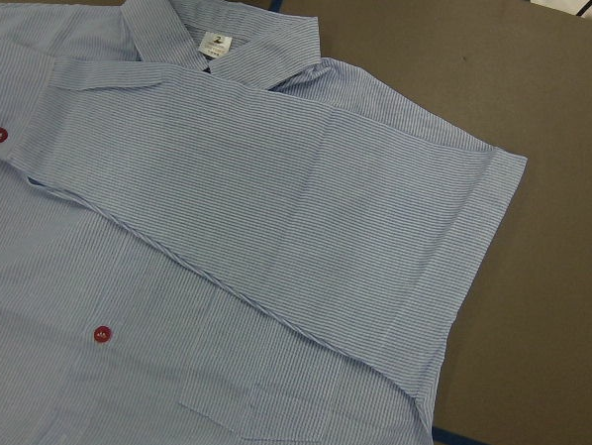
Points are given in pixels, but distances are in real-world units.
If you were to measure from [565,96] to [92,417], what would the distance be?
484mm

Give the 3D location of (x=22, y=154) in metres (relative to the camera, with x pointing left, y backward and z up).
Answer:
(0.236, -0.392, 0.059)

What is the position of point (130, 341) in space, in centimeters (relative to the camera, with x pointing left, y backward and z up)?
(13.0, -35.8, -9.3)

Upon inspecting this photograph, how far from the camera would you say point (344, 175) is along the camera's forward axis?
391mm

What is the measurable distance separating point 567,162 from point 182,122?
13.39 inches

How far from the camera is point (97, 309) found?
36.5 cm

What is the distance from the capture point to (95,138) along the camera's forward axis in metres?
0.398

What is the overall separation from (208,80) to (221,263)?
16.3 centimetres

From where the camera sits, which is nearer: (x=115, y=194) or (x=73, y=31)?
(x=115, y=194)

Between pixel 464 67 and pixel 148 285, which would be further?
pixel 464 67

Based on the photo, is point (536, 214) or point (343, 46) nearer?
point (536, 214)

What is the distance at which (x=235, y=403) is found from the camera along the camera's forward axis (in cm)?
34.8

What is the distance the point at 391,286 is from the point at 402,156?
11.4cm

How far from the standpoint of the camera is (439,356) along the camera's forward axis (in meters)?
0.354

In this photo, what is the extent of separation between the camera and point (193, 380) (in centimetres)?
35.3

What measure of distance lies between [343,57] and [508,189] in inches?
7.41

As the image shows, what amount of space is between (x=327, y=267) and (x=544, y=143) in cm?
22.6

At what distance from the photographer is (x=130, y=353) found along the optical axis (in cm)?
35.6

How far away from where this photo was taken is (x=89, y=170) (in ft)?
1.280

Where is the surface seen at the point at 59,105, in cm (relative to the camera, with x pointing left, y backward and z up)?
(21.0, -40.5, 10.4)

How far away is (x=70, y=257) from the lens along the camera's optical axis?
1.231ft
